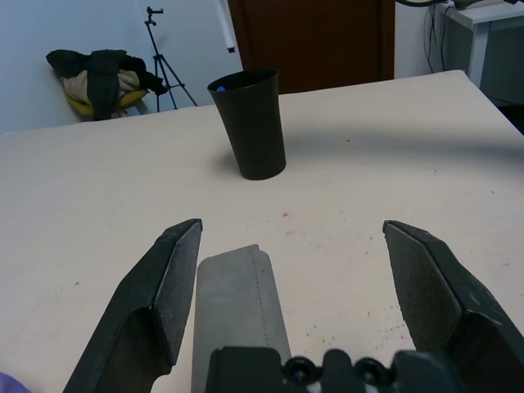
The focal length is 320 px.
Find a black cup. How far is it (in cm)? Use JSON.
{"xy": [244, 96], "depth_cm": 32.4}
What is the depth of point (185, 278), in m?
0.100
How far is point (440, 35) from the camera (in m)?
1.663
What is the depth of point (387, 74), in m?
1.835
